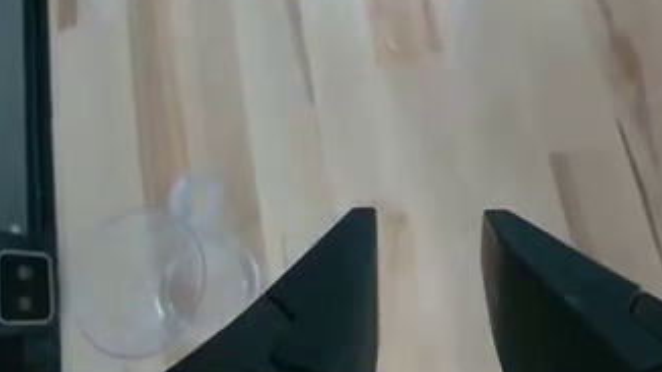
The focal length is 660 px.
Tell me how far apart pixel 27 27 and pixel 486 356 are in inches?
15.59

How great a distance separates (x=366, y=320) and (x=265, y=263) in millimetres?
340

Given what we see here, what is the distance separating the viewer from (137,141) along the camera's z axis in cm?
45.4

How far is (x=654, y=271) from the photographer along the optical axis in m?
0.355

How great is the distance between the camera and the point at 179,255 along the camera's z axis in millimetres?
430

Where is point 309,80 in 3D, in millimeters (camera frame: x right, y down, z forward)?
(-13, -69, 431)

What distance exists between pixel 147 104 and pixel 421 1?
7.80 inches

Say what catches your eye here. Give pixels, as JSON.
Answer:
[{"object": "small clear glass cup", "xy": [153, 277]}]

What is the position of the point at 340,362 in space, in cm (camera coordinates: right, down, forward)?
(0.1, 1.6, 6.4)

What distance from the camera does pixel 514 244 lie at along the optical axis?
0.301 ft

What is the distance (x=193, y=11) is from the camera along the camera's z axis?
0.465 m

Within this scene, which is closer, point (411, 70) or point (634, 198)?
point (634, 198)

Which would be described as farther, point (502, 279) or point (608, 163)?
point (608, 163)

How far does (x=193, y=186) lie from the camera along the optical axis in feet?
1.434

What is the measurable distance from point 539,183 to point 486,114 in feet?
0.172

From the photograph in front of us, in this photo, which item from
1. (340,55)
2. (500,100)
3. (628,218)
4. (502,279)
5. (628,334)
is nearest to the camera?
(628,334)

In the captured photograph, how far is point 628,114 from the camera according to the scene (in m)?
0.373

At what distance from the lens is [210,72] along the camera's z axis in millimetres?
451
